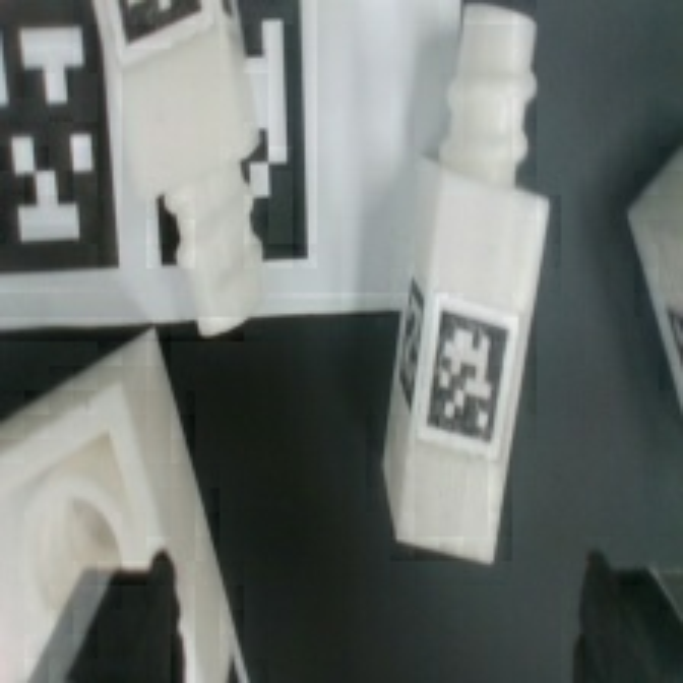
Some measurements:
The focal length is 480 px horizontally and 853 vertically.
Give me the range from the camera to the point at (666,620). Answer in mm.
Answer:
~71 mm
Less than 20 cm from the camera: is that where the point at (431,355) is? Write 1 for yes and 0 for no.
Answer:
1
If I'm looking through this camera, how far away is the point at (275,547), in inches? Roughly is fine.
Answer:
~7 in
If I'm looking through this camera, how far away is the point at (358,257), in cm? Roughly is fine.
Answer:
~16 cm
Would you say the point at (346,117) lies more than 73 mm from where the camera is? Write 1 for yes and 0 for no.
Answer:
1
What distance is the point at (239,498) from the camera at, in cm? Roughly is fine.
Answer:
~17 cm
